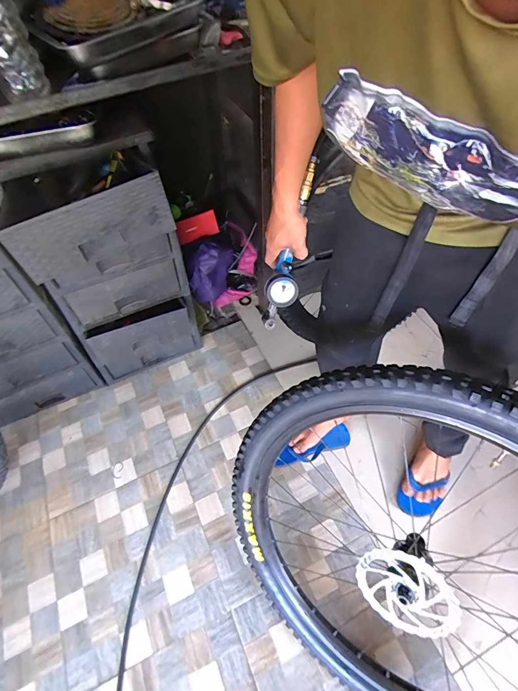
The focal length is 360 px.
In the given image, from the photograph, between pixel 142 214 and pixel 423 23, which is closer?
pixel 423 23

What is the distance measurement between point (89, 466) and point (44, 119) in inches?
36.73

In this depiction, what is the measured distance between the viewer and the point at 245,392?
120.1cm

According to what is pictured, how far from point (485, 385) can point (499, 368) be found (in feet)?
0.414

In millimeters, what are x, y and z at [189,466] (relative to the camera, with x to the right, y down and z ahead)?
(-214, 363, 1086)

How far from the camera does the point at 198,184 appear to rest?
1238 millimetres

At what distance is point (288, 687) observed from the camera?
32.31 inches

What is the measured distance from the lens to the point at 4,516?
99.7 centimetres

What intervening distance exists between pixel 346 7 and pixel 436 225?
37.2cm

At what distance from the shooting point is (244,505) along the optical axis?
2.668 ft

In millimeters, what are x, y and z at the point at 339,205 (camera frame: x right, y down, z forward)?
(230, -409, 1028)

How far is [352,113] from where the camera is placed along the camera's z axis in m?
0.320

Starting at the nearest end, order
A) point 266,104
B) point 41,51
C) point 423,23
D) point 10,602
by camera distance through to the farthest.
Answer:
1. point 423,23
2. point 41,51
3. point 266,104
4. point 10,602

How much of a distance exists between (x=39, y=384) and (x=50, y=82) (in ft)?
2.798

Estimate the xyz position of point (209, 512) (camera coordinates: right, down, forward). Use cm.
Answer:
(-14.4, 46.6, 101.6)

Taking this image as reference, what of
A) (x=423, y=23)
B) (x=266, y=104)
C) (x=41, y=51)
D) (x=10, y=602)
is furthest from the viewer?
(x=10, y=602)

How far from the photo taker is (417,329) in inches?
51.25

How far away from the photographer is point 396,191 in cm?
53.3

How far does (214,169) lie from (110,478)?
3.610 ft

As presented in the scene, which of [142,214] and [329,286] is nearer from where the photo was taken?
[142,214]

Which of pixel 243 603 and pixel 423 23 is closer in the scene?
pixel 423 23

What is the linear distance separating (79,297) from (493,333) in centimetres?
92.7

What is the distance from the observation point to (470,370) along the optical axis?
0.655m
